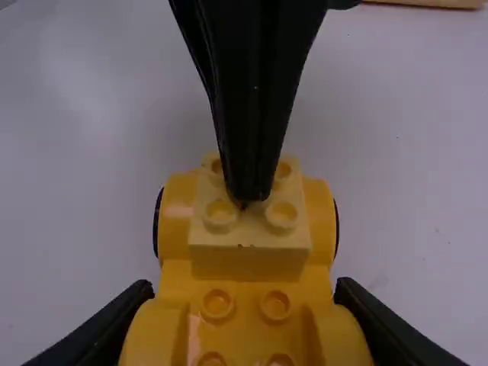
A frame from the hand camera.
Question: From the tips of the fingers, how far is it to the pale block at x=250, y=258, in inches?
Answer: 1.0 inches

